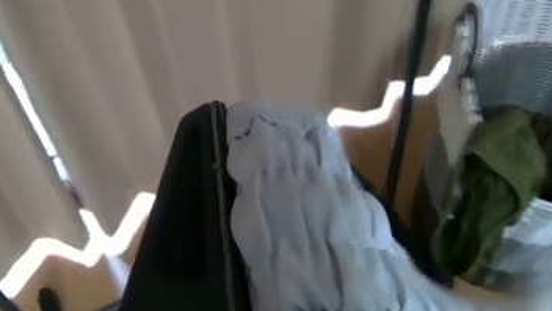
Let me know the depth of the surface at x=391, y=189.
roughly 112.3 cm

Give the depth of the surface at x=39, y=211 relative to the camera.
roughly 101.6 cm

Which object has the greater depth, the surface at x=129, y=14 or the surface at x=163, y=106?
the surface at x=163, y=106

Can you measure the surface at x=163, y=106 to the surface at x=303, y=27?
roughly 32.2 cm

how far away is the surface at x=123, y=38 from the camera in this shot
roughly 83.6 cm

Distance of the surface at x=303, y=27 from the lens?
roughly 104.5 cm

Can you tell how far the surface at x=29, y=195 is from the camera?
roughly 97.8 cm

